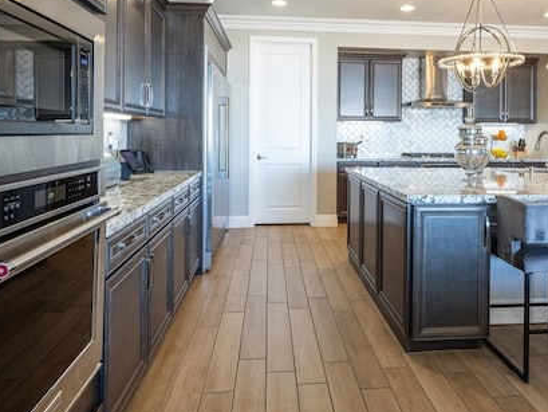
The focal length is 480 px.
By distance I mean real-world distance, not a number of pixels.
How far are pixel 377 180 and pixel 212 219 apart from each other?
1685 millimetres

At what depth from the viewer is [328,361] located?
2.51 meters

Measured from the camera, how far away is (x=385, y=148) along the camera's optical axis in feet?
22.7

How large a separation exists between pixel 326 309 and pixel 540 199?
152 cm

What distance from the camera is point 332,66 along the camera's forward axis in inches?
241

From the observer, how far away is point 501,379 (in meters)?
2.24

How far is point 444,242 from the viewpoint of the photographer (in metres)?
2.48

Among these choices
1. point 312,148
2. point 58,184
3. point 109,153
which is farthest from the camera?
point 312,148

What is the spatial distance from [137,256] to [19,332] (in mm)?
945

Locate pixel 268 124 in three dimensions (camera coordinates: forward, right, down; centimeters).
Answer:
(628, -6, -107)

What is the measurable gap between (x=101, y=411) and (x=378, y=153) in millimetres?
5805

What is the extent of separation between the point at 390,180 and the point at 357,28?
3554mm

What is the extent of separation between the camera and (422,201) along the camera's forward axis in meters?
2.45

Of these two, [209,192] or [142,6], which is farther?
[209,192]

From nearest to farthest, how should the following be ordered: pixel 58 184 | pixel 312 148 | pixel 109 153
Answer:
pixel 58 184
pixel 109 153
pixel 312 148

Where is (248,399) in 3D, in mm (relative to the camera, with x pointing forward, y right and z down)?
(2171, -105, 839)

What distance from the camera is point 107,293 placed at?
172cm

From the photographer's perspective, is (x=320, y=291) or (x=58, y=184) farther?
(x=320, y=291)

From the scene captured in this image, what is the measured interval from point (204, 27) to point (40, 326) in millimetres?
3402

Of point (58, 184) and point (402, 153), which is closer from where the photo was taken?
point (58, 184)

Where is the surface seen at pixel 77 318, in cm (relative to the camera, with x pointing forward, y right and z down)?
(144, -55, 32)

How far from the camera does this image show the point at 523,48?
618cm

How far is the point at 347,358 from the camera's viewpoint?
2528 millimetres
